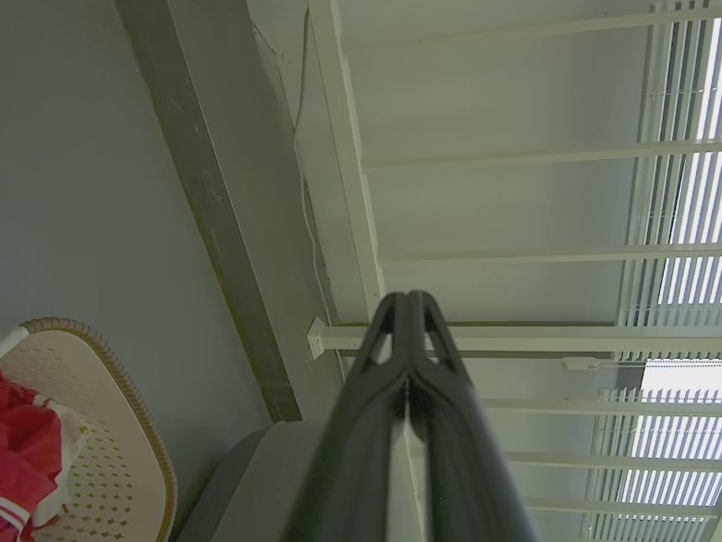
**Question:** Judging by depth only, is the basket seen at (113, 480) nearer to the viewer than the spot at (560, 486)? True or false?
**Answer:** true

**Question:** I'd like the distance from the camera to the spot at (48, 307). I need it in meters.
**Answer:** I'd say 0.497 meters.

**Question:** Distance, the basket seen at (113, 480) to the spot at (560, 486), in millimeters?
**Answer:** I get 1066 millimeters.

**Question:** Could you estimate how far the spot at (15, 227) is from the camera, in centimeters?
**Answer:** It's about 46.6 centimeters away.

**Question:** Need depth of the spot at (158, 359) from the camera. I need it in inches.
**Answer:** It's about 25.8 inches away.

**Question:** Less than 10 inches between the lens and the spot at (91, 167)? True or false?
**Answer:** false

